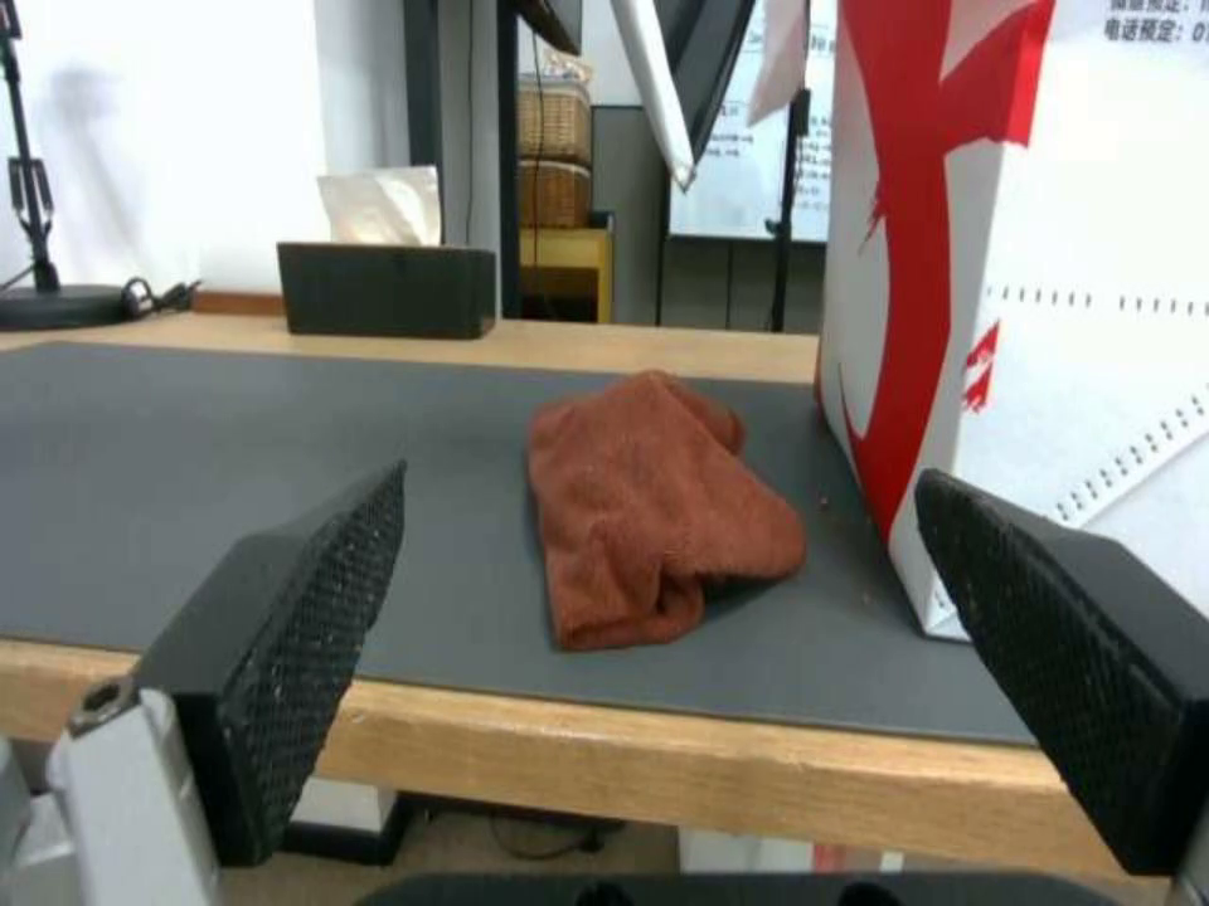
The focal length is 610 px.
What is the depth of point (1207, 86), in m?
0.18
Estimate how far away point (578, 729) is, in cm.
19.1
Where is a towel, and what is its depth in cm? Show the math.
Location: (652, 511)
Opposite edges: (543, 545), (752, 474)
Span in the image = √((752 − 543)² + (545 − 474)²) = 221 px
Physical span ≈ 8.9 cm
Depth = focal length × physical span ÷ span in the image = 610 × 8.9 ÷ 221 = 24.6 cm
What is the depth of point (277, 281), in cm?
85.8
